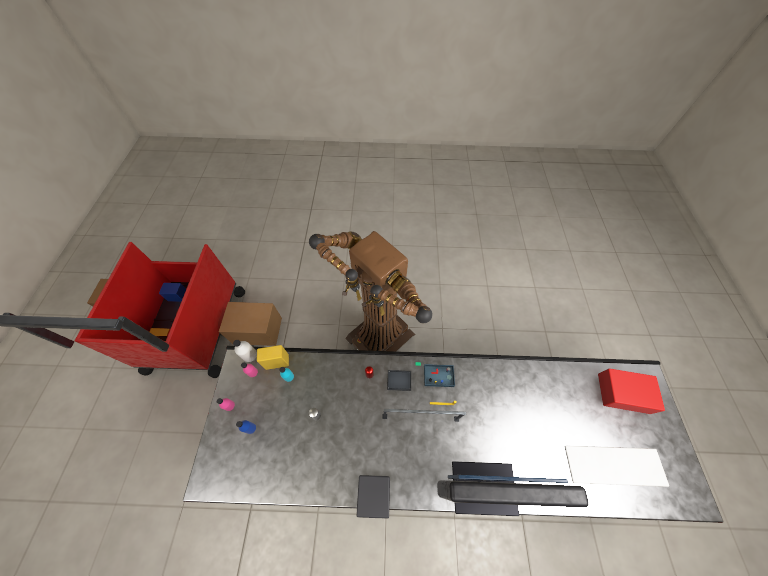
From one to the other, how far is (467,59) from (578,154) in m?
2.289

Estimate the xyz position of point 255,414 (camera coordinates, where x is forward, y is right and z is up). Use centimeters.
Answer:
(206.1, -82.5, -81.2)

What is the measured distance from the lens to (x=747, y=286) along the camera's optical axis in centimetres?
361.1

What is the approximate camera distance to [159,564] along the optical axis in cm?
242.6

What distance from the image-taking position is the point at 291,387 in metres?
2.149

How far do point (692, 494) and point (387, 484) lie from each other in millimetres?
1772

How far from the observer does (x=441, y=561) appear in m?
2.450

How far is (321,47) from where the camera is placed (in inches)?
154.08

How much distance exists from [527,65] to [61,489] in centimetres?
644.7

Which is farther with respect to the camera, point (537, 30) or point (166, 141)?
point (166, 141)

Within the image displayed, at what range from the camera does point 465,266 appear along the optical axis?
150.93 inches

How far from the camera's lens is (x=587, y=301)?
11.835 ft

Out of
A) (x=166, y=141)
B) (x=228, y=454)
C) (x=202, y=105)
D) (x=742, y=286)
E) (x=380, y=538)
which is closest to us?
(x=228, y=454)

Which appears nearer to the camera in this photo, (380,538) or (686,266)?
(380,538)

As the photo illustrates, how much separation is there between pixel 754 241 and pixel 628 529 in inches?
134.10

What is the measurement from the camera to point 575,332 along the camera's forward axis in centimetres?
341.6

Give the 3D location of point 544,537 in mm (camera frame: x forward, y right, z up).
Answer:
(2530, 1265, -1966)

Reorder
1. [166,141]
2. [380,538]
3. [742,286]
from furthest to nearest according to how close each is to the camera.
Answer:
[166,141] > [742,286] > [380,538]

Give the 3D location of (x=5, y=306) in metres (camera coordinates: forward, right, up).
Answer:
(3.328, -3.924, -0.192)

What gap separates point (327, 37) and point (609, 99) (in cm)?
377.4

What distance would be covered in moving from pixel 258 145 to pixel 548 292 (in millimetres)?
4603

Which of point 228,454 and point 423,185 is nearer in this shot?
point 228,454

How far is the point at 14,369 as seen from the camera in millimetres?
3161
